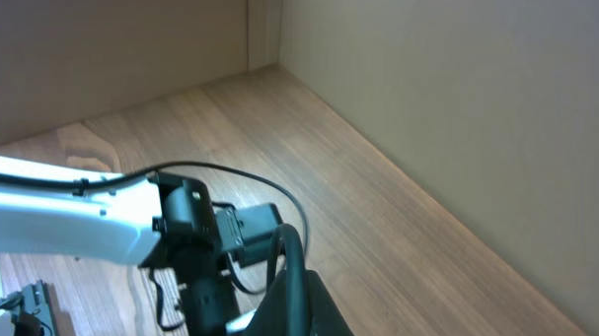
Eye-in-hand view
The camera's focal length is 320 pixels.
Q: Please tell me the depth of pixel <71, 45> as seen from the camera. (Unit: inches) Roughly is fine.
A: 27
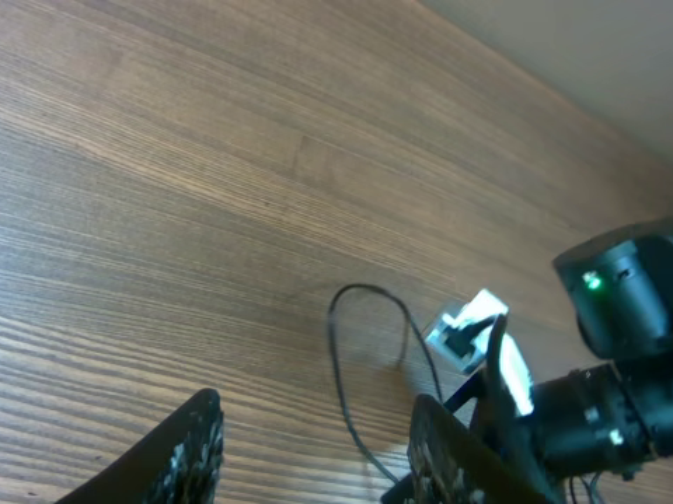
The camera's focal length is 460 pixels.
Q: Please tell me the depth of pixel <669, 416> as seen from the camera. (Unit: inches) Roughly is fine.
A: 9
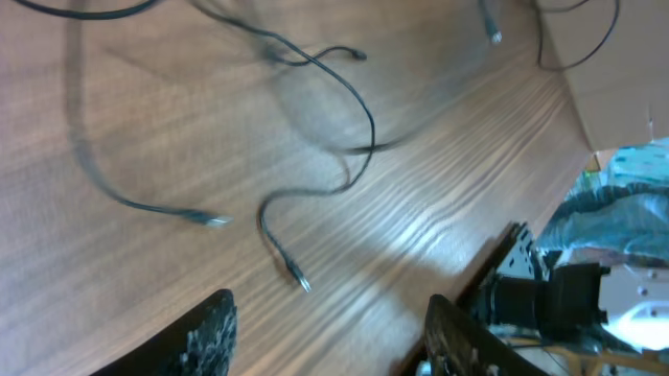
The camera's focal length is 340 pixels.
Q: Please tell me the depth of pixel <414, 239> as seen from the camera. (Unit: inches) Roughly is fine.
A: 16
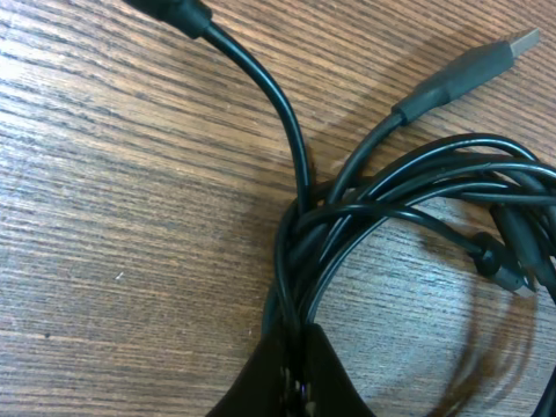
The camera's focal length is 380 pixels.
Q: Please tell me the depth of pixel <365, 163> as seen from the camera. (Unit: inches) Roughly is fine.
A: 4
